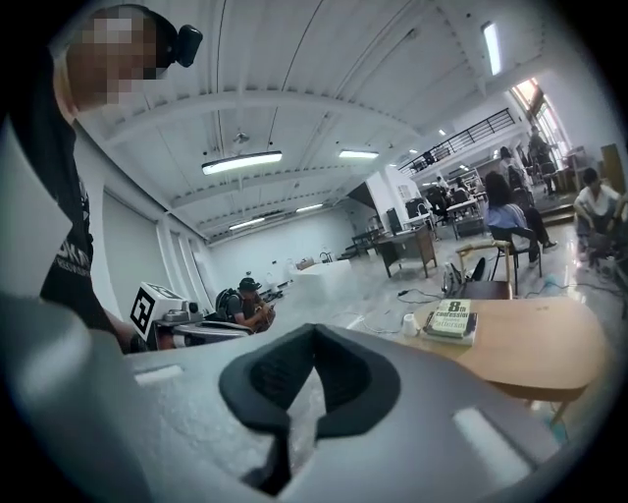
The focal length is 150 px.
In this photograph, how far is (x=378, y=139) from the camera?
2835mm

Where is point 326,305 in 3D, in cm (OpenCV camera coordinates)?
(19.7, 97.4, 260.2)

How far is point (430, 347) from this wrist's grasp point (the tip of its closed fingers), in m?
0.761

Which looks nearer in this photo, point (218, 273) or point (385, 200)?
point (218, 273)

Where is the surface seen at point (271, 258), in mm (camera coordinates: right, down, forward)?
(-1375, 225, 4493)

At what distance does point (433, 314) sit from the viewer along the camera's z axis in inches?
25.29

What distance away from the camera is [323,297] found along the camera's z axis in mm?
2741

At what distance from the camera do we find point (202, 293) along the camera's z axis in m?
2.961

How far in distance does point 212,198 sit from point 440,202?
6.105 metres

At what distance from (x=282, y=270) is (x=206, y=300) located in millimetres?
2278

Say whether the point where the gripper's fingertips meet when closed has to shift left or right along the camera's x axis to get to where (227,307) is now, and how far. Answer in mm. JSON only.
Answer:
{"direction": "left", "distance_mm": 1080}

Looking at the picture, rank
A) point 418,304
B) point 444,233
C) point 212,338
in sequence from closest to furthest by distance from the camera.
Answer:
point 212,338 → point 418,304 → point 444,233

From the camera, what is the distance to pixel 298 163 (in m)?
3.007

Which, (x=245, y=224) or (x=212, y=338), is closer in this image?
(x=212, y=338)

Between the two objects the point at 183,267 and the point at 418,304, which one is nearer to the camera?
the point at 418,304

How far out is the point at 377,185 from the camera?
15.898ft

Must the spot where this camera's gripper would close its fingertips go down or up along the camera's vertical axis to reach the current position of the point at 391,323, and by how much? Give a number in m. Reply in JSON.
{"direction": "down", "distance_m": 0.727}

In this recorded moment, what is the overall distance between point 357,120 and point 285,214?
331.9cm

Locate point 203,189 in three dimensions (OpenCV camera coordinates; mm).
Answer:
(-2222, -1244, 2398)

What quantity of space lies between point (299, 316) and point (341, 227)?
3.379 meters

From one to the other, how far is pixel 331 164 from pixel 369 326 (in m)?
3.746

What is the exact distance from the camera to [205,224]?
3742 mm

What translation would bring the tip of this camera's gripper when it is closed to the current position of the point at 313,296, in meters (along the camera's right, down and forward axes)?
(-0.034, 0.892, 2.951)

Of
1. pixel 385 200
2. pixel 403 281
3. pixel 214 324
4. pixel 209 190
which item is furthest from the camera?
pixel 385 200

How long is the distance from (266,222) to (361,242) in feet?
10.461

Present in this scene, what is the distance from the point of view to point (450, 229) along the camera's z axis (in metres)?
3.075

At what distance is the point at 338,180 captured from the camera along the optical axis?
4506 mm
